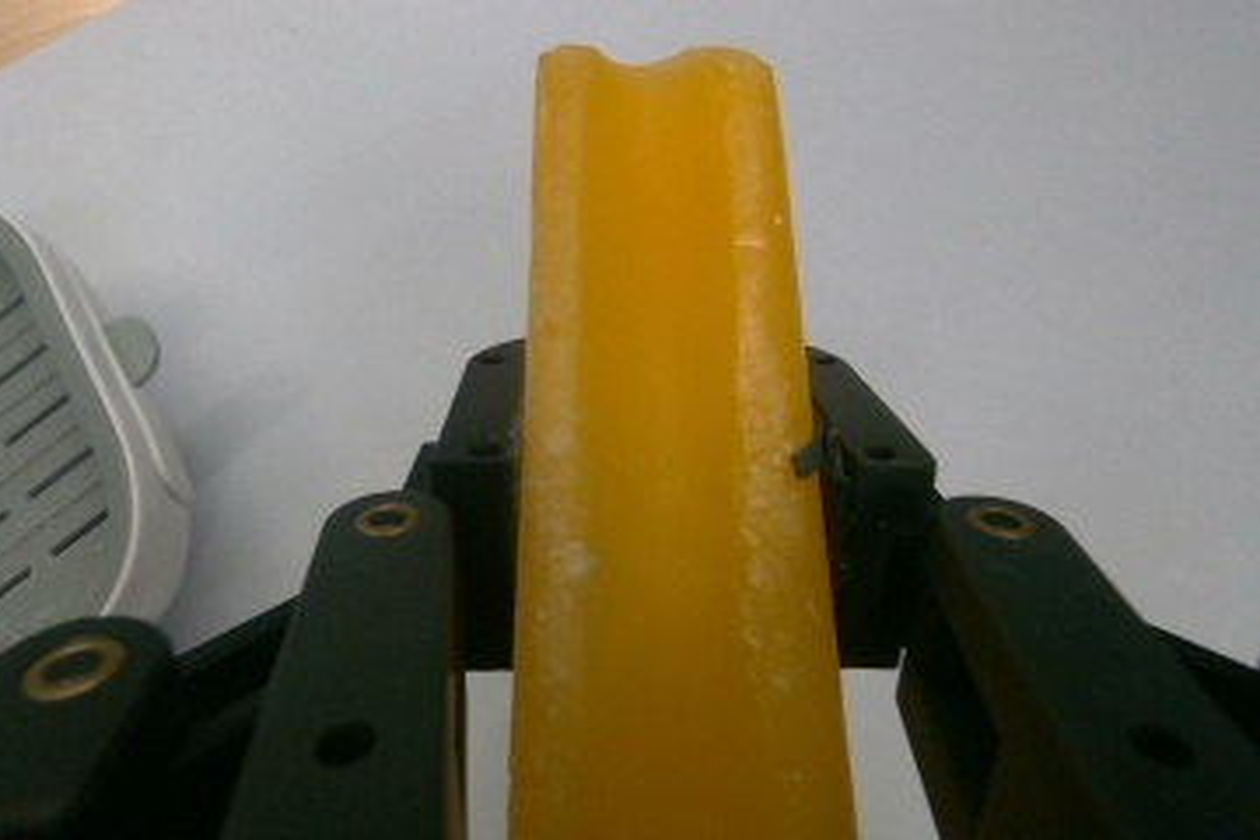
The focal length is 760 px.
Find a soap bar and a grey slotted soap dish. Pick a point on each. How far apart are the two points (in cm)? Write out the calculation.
Soap bar: at (677, 743), depth ≈ 6.9 cm
Grey slotted soap dish: at (22, 474), depth ≈ 18.7 cm
Offset across the image ≈ 15.2 cm
Depth offset = 18.7 - 6.9 = 11.8 cm
Straight-line distance = sqrt(offset across the image^2 + depth offset^2) = sqrt(15.2^2 + 11.8^2) = 19.2 cm
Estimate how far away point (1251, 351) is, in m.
0.247
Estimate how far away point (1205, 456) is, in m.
0.235
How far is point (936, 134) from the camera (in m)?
0.271
